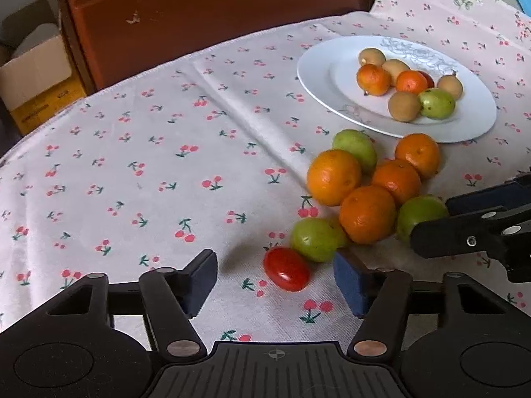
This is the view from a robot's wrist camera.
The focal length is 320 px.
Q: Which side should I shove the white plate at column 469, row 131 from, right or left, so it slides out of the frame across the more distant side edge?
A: Right.
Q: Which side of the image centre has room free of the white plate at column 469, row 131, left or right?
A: Left.
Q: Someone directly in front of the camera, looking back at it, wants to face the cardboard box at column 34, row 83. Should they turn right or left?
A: Right.
